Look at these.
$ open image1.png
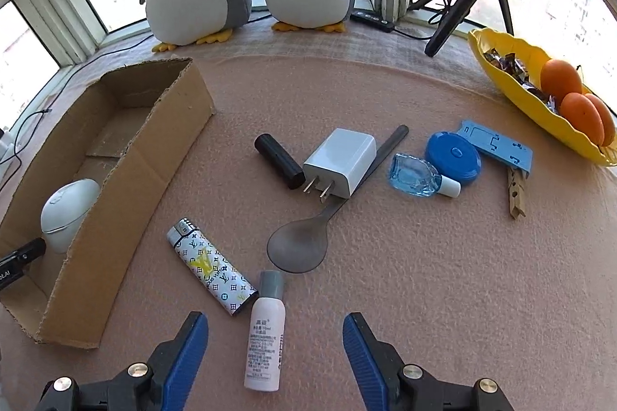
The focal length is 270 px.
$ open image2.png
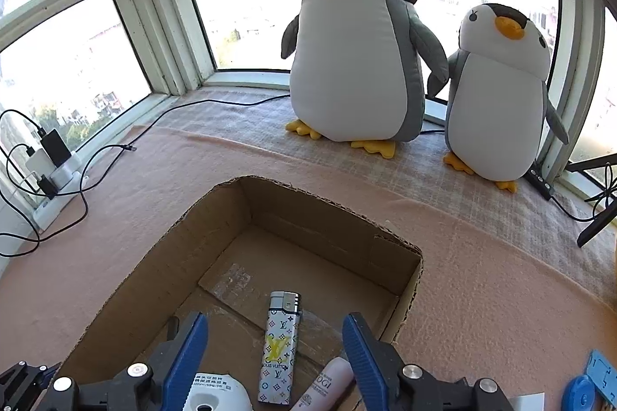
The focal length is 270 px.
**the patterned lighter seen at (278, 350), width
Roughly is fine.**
2cm

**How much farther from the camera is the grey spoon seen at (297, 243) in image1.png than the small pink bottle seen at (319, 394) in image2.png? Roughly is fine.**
3cm

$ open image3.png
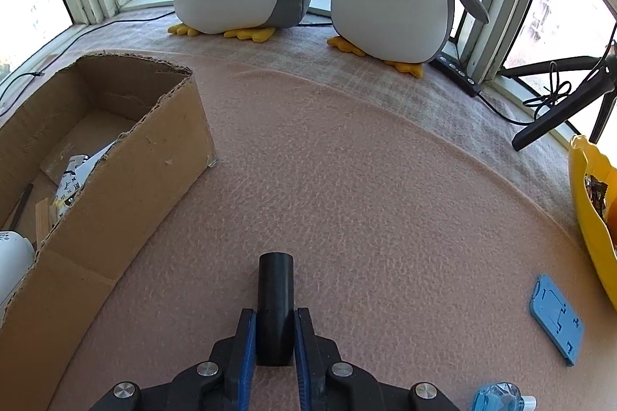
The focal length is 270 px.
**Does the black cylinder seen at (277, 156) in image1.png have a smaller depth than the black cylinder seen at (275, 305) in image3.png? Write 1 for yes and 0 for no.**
0

